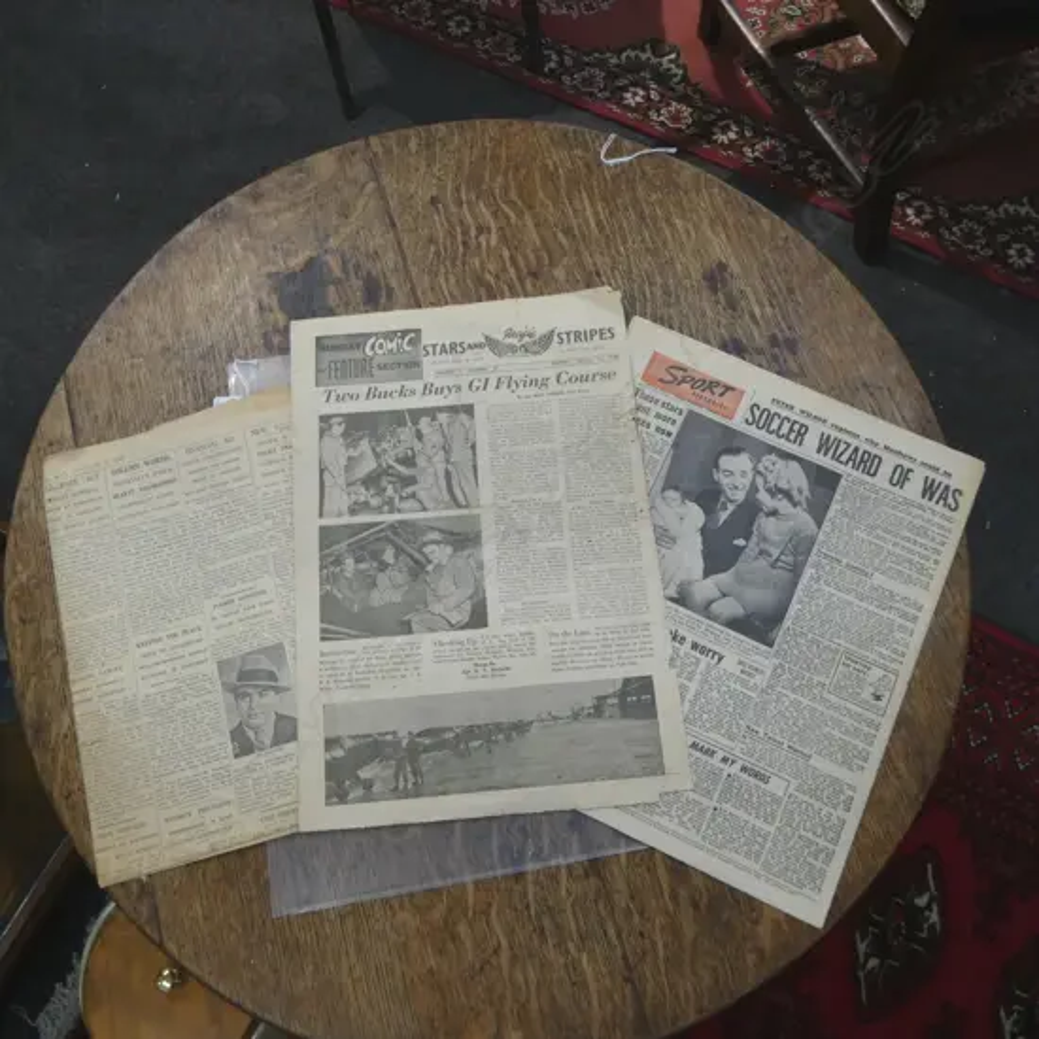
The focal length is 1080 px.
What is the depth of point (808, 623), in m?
0.828
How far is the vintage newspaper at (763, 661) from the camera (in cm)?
83.3
